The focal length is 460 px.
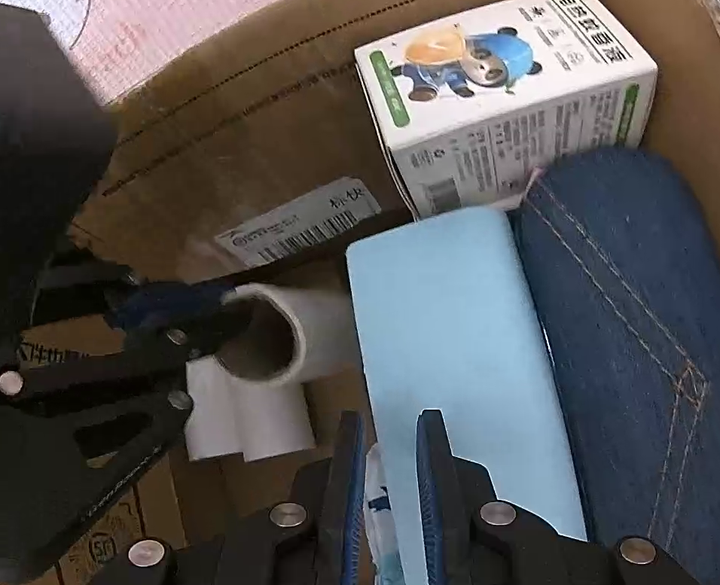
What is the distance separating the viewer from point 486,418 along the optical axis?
12.4cm

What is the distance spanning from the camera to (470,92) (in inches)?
4.72

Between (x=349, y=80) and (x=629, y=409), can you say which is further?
(x=349, y=80)

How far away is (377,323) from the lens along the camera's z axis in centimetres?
13.8

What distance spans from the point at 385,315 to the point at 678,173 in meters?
0.103

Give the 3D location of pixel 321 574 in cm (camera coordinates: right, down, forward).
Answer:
(-0.7, 4.6, 6.6)

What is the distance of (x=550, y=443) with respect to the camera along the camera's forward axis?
120 millimetres

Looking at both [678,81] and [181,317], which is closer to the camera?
[678,81]

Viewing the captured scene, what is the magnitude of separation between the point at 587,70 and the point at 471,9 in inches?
1.82

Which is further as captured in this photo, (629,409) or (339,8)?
(339,8)

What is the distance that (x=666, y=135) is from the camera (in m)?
0.115

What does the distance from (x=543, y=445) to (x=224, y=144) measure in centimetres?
15.9

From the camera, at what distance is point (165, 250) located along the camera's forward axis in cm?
23.8

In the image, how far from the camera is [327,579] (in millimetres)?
65

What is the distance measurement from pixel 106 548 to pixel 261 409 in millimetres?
116

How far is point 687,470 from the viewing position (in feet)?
0.330

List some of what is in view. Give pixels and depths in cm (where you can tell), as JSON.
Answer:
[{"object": "denim case", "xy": [645, 367], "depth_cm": 11.0}, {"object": "white rolls", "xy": [246, 416], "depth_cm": 24.3}, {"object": "crumpled blue-and-white wrapper", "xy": [382, 537], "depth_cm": 18.6}, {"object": "shipping label", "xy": [299, 232], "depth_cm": 24.0}, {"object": "pale blue box", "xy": [450, 397]}]

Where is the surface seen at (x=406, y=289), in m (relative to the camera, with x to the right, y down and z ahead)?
(0.014, -0.001, 0.138)
